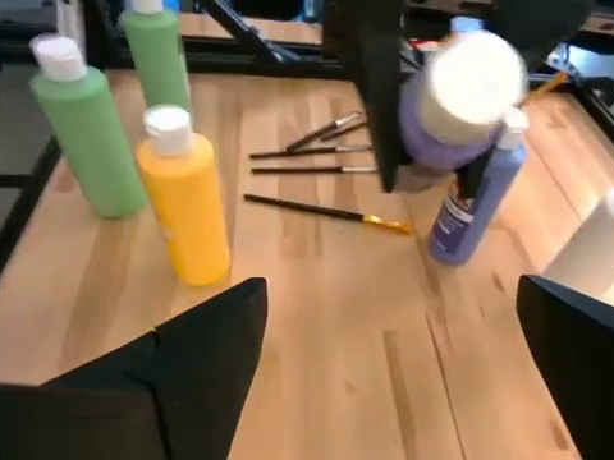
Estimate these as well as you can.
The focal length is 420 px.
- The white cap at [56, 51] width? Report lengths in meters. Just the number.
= 0.029
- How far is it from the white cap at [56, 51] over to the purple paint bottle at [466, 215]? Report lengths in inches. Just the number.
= 13.3
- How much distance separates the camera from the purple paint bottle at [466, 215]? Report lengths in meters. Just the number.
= 0.369
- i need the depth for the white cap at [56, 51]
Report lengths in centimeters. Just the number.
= 29.4
